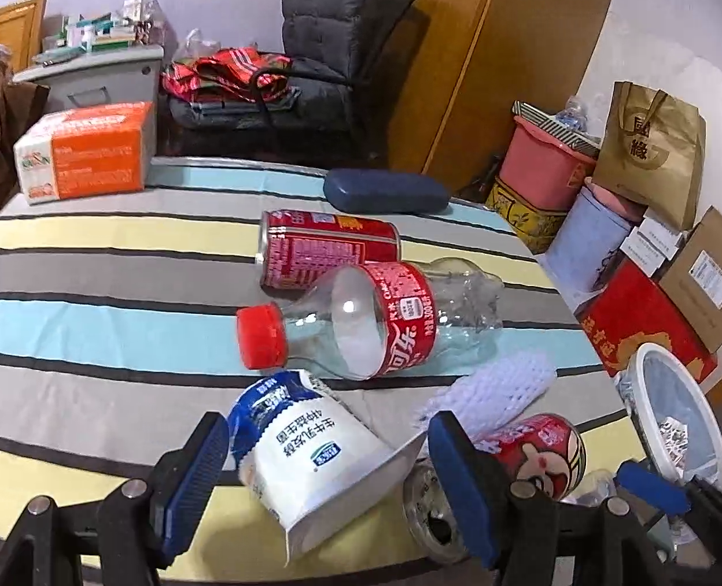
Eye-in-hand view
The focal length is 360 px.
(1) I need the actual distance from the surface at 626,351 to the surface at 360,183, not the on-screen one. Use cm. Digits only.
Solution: 89.3
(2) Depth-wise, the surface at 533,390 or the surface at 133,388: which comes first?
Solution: surface at 133,388
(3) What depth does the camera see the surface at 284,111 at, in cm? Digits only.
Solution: 71.8
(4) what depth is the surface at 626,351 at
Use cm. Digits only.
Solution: 77.2
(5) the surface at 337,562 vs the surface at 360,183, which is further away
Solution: surface at 360,183
